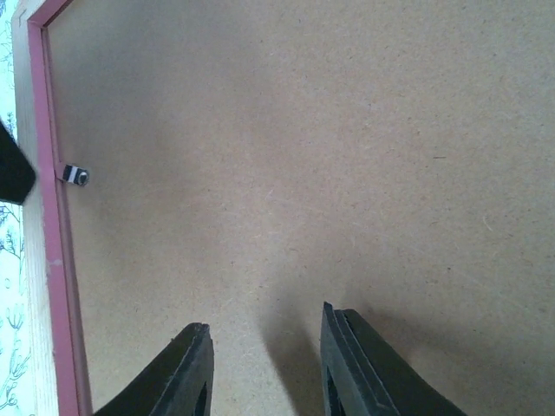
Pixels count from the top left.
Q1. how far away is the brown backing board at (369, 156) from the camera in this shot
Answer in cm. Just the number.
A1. 10.1

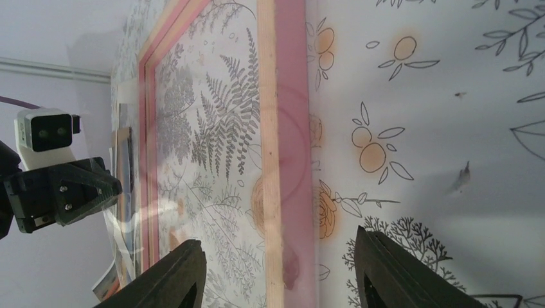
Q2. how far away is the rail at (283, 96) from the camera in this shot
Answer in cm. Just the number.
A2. 13.2

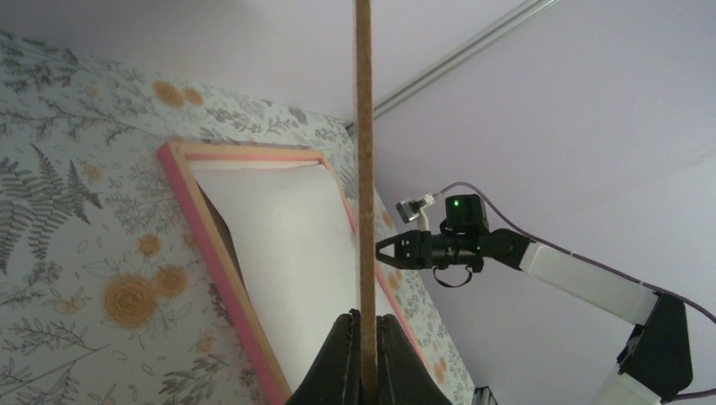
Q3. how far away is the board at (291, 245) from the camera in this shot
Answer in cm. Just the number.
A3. 51.1

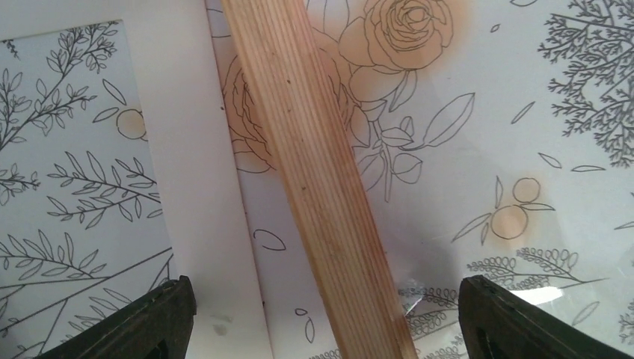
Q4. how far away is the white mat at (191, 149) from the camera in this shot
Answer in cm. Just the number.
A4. 9.7

